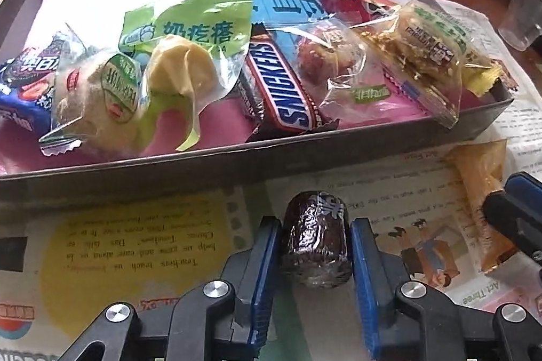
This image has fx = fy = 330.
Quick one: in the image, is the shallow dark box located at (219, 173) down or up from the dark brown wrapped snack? up
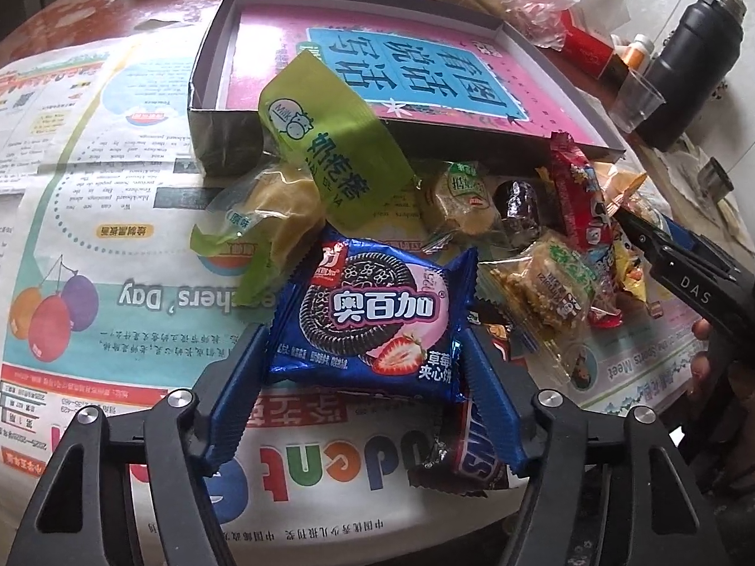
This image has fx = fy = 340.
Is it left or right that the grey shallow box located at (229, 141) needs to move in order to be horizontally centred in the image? right
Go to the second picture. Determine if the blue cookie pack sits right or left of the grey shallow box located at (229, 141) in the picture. right
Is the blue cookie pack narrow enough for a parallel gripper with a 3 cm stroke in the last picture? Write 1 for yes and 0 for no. 0
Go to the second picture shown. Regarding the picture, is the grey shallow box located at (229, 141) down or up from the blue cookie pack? up
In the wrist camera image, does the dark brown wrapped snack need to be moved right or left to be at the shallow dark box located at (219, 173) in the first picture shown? left
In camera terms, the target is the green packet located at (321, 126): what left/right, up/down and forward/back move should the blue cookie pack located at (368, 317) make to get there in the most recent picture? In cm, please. left by 1.9, up by 7.0, forward by 2.6
